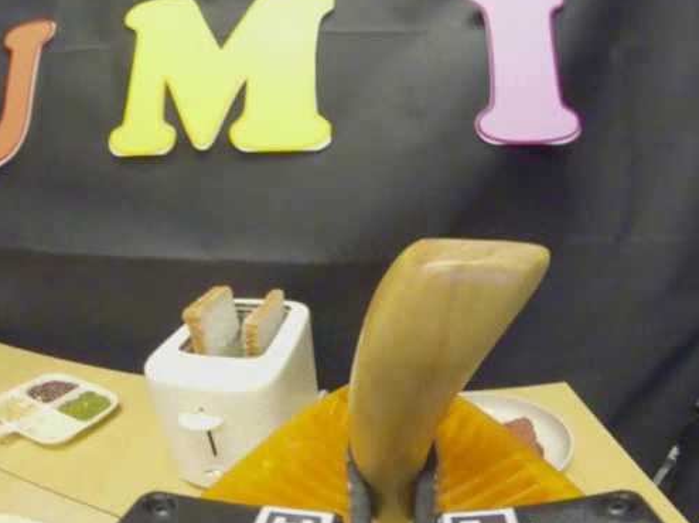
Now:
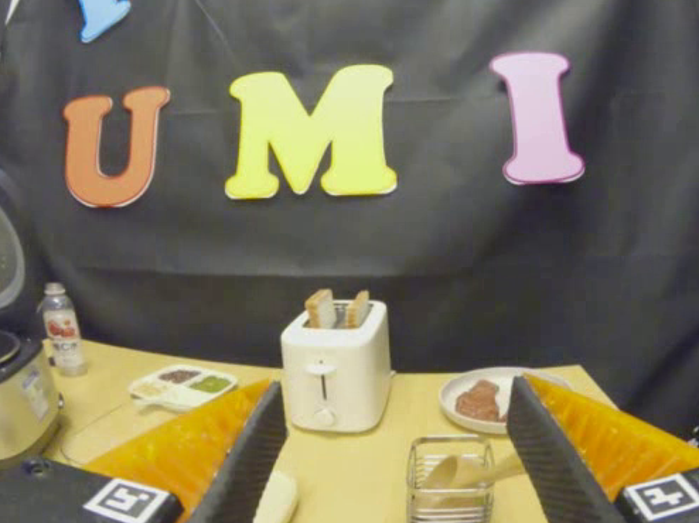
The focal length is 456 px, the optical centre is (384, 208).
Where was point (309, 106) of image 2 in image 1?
[221, 37]
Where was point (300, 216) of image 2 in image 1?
[204, 180]
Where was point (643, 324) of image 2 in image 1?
[635, 326]
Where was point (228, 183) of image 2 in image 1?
[114, 135]
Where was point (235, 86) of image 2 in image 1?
[132, 15]
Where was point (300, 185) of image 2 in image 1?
[203, 138]
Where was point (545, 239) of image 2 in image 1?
[524, 218]
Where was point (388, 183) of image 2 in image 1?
[319, 136]
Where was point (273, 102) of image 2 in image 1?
[176, 32]
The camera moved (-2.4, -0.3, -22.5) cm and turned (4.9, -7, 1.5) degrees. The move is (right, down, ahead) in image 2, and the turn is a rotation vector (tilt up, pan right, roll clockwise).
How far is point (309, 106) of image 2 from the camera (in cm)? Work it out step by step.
Same point in image 1: (221, 37)
Lens distortion: too large to triangulate
Estimated depth: about 91.5 cm
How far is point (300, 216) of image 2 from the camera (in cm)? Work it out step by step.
Same point in image 1: (204, 180)
Lens distortion: too large to triangulate
Estimated depth: about 89.5 cm
